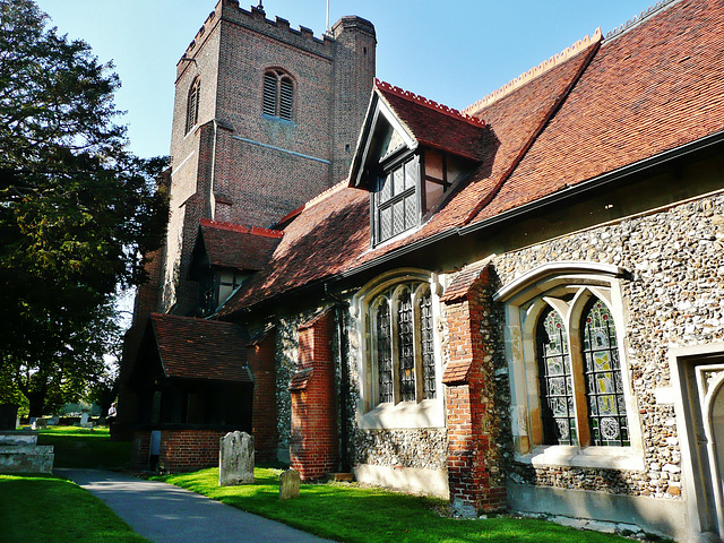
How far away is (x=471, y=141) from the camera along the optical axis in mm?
13508

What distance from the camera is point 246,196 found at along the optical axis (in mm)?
25109

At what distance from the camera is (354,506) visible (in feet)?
31.7

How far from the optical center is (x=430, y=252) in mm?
11422

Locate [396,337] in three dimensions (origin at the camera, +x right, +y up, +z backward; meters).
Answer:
(0.71, -1.37, -12.32)

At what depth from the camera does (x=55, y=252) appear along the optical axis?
47.0 feet

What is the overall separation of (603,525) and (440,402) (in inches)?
137

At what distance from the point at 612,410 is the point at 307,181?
803 inches

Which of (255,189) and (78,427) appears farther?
(78,427)

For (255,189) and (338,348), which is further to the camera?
(255,189)

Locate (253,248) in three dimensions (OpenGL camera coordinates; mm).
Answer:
(-3890, 835, -21438)

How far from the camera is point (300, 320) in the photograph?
15.3m

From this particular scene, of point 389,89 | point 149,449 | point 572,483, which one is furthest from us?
point 149,449

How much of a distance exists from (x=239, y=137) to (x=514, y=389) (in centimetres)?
1954

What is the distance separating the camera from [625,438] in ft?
27.0

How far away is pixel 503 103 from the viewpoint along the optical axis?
14961 mm

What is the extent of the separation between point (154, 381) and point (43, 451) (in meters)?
3.04

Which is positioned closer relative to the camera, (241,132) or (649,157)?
(649,157)

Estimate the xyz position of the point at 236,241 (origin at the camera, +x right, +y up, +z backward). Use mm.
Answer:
(-4491, 1077, -21391)

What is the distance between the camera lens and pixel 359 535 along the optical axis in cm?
777

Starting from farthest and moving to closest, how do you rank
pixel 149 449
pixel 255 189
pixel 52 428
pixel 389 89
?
pixel 52 428
pixel 255 189
pixel 149 449
pixel 389 89

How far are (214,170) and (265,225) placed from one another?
10.1ft

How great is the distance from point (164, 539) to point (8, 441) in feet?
25.7
